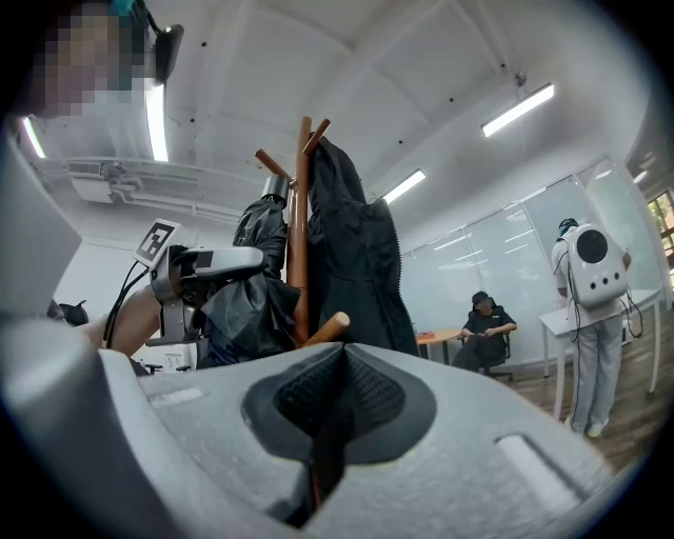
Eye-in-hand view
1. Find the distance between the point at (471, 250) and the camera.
About 2.30 m.
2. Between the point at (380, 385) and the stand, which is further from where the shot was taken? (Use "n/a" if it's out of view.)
The stand.
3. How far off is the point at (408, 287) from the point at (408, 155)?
About 2.63 m.
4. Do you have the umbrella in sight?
Yes.
